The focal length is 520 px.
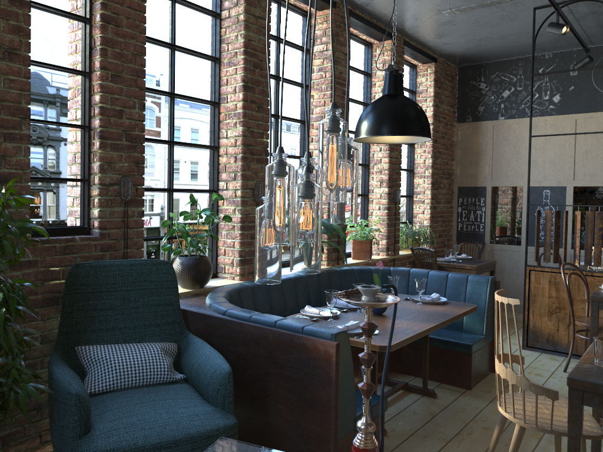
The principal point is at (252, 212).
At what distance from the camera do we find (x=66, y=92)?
295 cm

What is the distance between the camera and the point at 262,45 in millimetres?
4026

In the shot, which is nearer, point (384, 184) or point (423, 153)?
point (384, 184)

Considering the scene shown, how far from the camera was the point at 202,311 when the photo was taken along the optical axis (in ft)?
9.87

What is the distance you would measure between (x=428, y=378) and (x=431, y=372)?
0.05 m

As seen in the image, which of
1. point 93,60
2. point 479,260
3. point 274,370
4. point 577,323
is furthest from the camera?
point 479,260

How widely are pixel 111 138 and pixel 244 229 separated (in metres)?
1.32

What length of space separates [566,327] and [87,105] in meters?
4.64

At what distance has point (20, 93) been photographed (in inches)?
103

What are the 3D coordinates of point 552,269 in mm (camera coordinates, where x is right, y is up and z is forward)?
(2847, -543, 4925)

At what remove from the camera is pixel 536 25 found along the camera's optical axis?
18.1 ft

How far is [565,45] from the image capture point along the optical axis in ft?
20.3

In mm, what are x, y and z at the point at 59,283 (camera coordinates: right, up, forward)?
(-1039, -384, 2795)

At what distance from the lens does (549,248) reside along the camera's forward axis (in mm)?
4951

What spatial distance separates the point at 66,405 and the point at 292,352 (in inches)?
41.5

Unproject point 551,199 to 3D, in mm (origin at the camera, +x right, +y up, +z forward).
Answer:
(3735, 167, 6478)

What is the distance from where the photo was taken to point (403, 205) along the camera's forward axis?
6.71m

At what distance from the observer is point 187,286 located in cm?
354

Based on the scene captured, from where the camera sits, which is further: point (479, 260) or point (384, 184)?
point (479, 260)

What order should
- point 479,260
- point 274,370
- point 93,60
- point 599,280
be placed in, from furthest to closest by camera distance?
point 479,260 > point 599,280 > point 93,60 > point 274,370

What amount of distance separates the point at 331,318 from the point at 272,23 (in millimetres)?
2653

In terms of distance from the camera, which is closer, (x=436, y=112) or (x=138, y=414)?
(x=138, y=414)

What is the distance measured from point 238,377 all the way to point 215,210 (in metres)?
1.57
